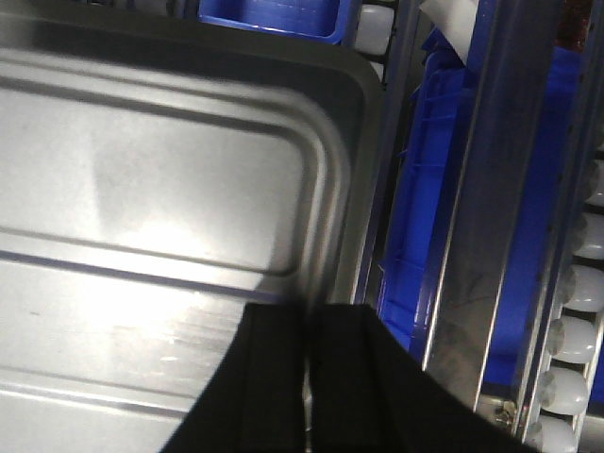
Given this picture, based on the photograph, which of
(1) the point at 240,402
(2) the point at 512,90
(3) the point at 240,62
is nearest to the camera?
(1) the point at 240,402

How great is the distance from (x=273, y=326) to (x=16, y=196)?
8.7 cm

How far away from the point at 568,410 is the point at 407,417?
29.2 cm

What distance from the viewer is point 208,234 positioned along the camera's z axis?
13.5 cm

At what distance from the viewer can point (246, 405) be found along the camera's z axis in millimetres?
75

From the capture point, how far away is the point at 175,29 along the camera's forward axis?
124 mm

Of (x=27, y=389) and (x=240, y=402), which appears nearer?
(x=240, y=402)

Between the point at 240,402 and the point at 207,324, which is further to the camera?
the point at 207,324

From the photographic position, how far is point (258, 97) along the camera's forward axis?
0.409 feet

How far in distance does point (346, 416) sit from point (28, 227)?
10.9cm

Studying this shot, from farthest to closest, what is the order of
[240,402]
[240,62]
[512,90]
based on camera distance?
[512,90], [240,62], [240,402]

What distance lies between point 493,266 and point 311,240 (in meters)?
0.159

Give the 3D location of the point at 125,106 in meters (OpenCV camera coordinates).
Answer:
(-0.048, -0.029, 0.128)

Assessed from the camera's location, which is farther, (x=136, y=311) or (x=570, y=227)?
(x=570, y=227)

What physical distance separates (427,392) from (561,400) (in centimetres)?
27.6

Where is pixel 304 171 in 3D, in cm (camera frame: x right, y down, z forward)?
(0.1, -1.1, 13.0)

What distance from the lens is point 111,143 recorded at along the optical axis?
13.1 cm

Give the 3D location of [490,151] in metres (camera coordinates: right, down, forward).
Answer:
(0.101, -0.032, 0.252)

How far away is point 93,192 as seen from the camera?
13.3 centimetres

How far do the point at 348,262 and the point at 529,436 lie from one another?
24.3 centimetres

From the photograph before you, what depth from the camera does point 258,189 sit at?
13.2cm

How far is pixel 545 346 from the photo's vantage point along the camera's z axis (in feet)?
0.944

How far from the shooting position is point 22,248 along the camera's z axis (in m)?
0.137
